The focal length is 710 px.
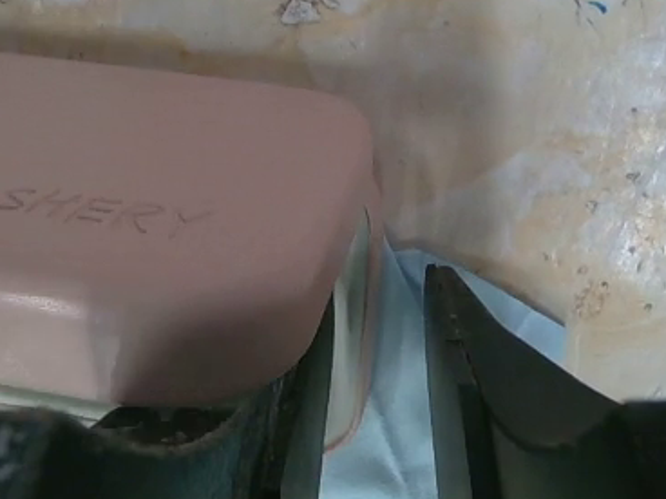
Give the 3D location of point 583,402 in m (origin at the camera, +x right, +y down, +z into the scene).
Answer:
(0.027, 0.017, 0.077)

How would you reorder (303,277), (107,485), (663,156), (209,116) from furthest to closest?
1. (663,156)
2. (209,116)
3. (303,277)
4. (107,485)

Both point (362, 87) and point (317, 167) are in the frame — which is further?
point (362, 87)

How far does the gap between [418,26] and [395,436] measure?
0.092 meters

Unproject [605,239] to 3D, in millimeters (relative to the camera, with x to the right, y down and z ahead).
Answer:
(58, -2, 146)

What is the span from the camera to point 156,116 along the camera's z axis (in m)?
0.114

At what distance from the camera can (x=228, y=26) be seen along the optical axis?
0.475 ft

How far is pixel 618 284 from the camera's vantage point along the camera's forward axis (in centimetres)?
14.9

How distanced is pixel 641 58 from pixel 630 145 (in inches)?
0.69

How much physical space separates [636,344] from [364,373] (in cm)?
6.0

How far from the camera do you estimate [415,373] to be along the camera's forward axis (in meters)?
0.161

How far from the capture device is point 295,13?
141 millimetres

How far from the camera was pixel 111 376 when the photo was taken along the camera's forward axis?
0.261 ft

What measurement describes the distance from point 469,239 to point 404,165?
0.021 meters

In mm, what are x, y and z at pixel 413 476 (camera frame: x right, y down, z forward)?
(19, 52, 166)

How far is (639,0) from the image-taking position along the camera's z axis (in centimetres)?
12.6

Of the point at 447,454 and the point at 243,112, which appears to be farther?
the point at 243,112

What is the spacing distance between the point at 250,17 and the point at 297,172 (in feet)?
0.188

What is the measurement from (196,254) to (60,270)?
0.014 m

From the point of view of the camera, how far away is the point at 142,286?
7.8 centimetres

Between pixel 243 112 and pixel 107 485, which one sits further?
pixel 243 112

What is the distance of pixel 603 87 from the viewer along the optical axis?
13.4 centimetres

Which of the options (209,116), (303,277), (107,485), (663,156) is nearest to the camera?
(107,485)
